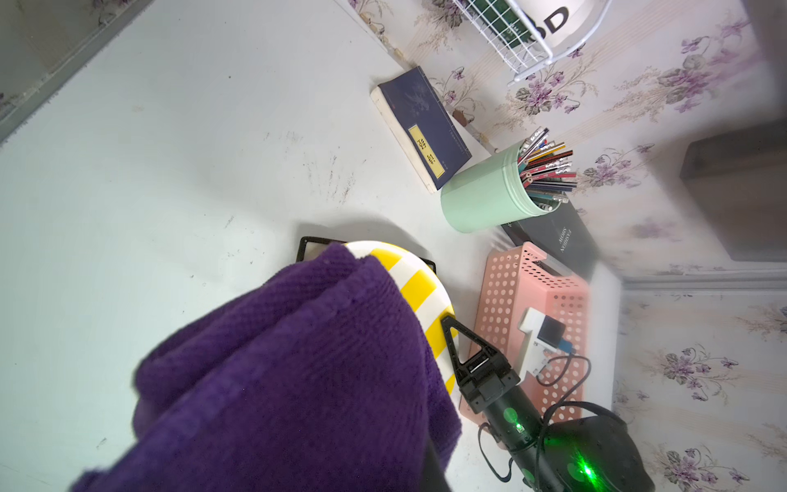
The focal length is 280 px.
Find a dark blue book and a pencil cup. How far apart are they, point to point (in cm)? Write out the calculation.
Dark blue book: pixel (406, 98), depth ≈ 47.4 cm
Pencil cup: pixel (485, 199), depth ≈ 41.7 cm
Difference in the image plane ≈ 20.7 cm
Depth difference = 47.4 - 41.7 = 5.7 cm
Distance = sqrt(difference in the image plane^2 + depth difference^2) = sqrt(20.7^2 + 5.7^2) = 21.5 cm
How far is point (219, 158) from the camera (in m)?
0.337
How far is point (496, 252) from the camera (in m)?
0.512
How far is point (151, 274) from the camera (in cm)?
29.2
